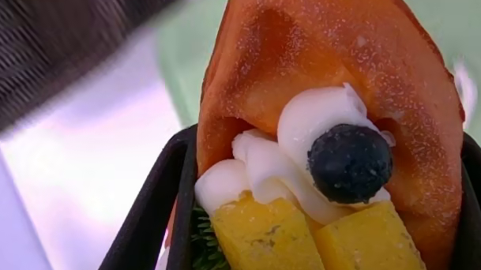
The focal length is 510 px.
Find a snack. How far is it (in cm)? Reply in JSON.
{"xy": [331, 129], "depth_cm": 8.6}
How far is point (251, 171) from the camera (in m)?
0.097
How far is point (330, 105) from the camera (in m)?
0.089
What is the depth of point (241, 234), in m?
0.093
